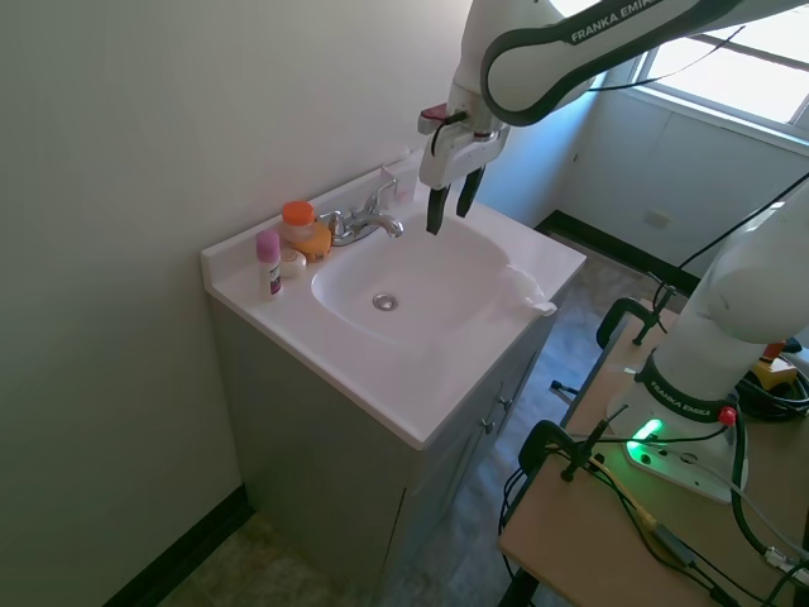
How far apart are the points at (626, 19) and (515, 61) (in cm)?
11.1
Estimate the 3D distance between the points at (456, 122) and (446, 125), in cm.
2.5
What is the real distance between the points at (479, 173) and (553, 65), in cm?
29.5
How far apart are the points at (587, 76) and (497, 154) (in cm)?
29.7
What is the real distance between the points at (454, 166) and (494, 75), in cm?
16.6
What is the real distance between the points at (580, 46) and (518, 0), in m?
0.14
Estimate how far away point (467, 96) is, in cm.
66.9
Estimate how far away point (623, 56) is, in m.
0.50
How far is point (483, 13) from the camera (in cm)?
61.1
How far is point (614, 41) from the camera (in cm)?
49.4
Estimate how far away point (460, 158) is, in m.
0.71
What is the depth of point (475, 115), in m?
0.68
